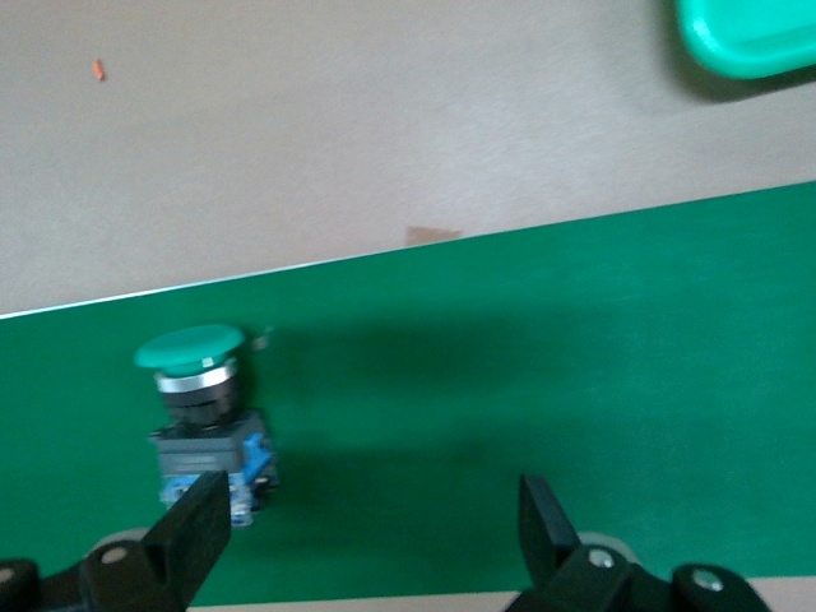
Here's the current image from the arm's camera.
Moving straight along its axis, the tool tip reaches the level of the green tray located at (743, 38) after 81 mm.
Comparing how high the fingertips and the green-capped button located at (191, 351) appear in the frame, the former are lower.
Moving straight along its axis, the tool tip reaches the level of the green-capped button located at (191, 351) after 33 mm.
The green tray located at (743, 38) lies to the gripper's right.
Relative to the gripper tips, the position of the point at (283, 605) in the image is lower.
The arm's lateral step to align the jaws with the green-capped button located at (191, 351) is 74 mm to the left.
